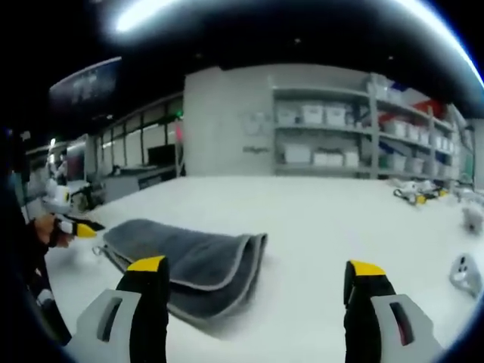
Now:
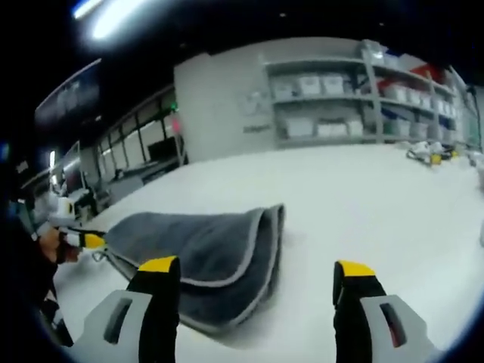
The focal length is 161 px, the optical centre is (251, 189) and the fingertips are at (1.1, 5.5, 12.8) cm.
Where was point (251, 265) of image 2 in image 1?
[235, 277]
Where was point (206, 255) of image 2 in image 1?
[201, 266]
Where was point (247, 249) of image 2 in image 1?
[234, 265]
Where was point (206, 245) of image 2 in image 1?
[201, 258]
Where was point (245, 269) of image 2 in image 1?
[231, 280]
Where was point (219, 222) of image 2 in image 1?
[214, 241]
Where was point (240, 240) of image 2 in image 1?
[230, 257]
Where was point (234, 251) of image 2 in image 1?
[223, 265]
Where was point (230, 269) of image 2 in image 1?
[219, 278]
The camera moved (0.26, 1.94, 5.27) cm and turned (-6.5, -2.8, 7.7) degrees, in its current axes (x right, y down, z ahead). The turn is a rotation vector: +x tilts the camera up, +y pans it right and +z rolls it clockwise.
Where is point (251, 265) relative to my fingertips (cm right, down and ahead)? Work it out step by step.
In image 1: (235, 277)
Lens distortion: too large to triangulate
Depth by eye ≈ 14.7 cm
Right of the camera ≈ 0.0 cm
Down from the camera ≈ 7.6 cm
From the fingertips = (right, down, depth) − fingertips = (0.0, 7.6, 14.7) − (1.1, 5.5, 12.8) = (-1.1, 2.1, 1.9) cm
Is that point where the fingertips would close? no
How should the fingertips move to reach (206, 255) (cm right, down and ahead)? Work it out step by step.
In image 1: (201, 266)
Lens distortion: too large to triangulate
Depth by eye ≈ 15.5 cm
Right of the camera ≈ -4.7 cm
Down from the camera ≈ 7.1 cm
From the fingertips = (right, down, depth) − fingertips = (-4.7, 7.1, 15.5) − (1.1, 5.5, 12.8) = (-5.8, 1.6, 2.7) cm
Is that point where the fingertips would close? no
